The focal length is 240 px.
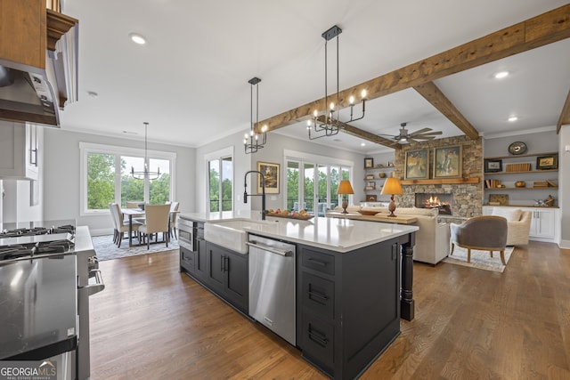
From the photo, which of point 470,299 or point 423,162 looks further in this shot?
point 423,162

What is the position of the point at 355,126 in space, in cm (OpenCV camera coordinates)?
(176, -157, 592)

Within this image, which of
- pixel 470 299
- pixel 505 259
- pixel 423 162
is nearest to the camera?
pixel 470 299

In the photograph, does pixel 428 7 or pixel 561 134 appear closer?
pixel 428 7

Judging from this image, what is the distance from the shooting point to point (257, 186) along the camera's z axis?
5852mm

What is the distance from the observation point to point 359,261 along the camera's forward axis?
1589 millimetres

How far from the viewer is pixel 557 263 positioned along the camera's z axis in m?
3.95

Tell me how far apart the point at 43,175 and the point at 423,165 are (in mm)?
10126

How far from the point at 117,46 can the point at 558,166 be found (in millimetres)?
8834

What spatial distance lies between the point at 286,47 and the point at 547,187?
7.37 meters

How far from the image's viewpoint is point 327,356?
1.56 metres

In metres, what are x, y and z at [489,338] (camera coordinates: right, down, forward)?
(1.69, 1.23, 1.97)

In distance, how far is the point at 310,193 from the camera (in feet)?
24.2

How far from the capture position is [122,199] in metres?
6.68

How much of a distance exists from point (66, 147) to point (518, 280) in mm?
9263

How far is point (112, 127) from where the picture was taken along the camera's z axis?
5.93 metres

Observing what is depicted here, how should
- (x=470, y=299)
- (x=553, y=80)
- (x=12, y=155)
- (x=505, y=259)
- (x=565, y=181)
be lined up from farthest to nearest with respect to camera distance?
(x=565, y=181) > (x=505, y=259) > (x=553, y=80) > (x=470, y=299) > (x=12, y=155)

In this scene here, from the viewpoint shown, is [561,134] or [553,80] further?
[561,134]

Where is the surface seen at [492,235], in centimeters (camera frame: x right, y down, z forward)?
(330, 72, 379)

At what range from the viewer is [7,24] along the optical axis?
70 centimetres

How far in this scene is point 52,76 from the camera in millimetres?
1116

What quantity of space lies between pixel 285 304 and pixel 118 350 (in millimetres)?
1333

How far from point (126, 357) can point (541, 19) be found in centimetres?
443
